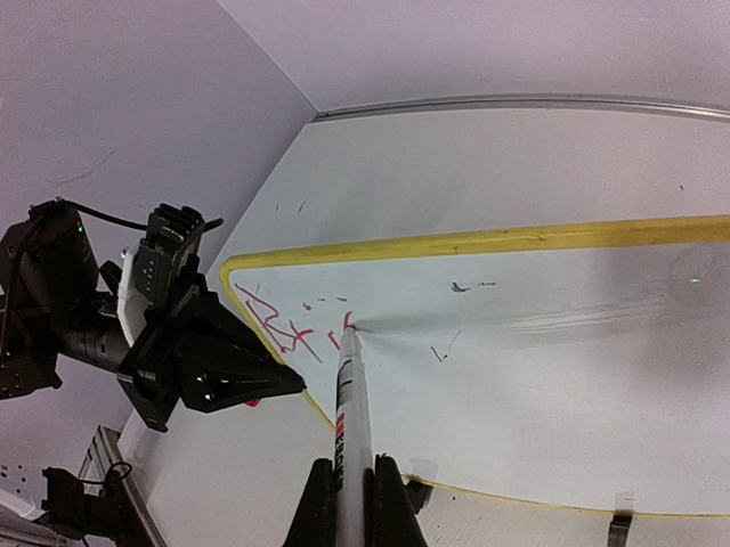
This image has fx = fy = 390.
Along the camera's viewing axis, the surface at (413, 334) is 15 centimetres out.
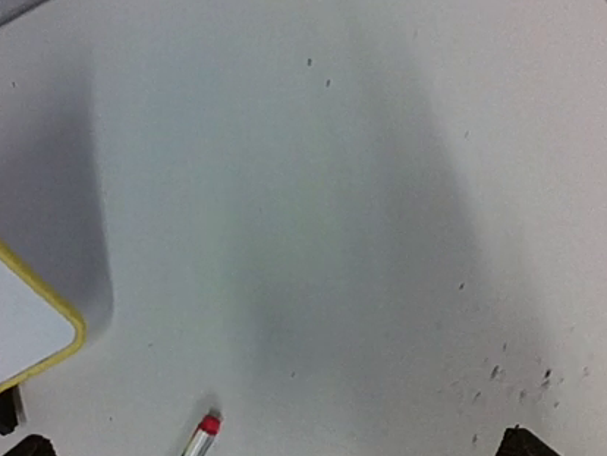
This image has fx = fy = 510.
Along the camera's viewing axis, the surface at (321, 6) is 33 centimetres out.
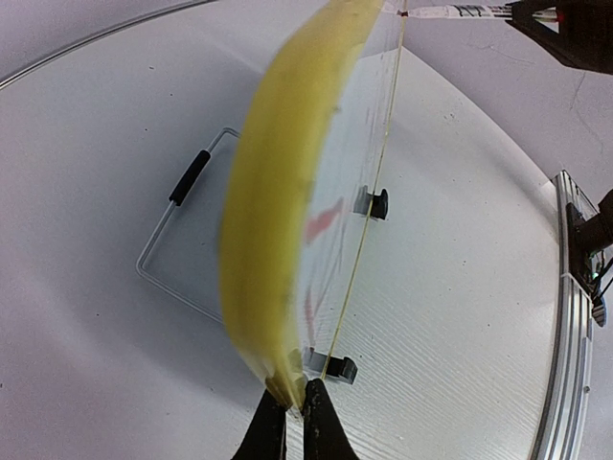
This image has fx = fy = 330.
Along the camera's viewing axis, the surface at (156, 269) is 22 centimetres out.
